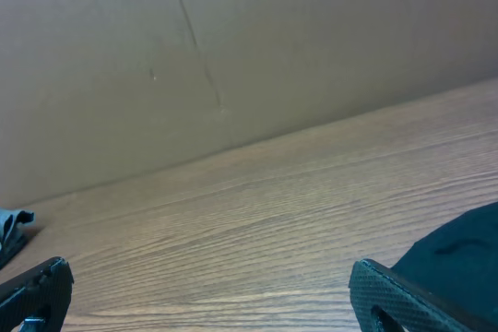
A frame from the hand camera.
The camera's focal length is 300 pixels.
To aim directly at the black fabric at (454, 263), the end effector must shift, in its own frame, down.
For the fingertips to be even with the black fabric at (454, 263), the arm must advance 4.8 inches.
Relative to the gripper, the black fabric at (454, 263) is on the right.
